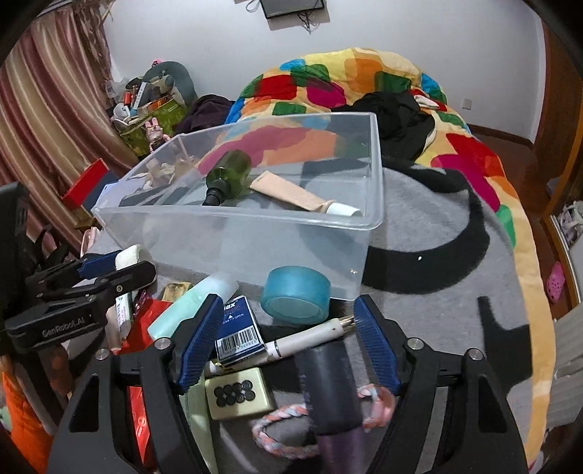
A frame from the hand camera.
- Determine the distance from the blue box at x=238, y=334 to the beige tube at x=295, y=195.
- 13.7 cm
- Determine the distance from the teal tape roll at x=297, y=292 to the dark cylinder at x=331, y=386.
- 5.0 cm
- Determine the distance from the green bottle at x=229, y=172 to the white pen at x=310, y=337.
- 17.8 cm
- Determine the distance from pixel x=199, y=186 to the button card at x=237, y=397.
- 27.2 cm
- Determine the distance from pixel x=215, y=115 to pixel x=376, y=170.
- 93.3 cm
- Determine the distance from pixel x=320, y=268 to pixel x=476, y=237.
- 14.7 cm
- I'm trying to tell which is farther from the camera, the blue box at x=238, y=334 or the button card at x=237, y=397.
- The blue box
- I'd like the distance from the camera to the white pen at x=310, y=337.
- 11.9 cm
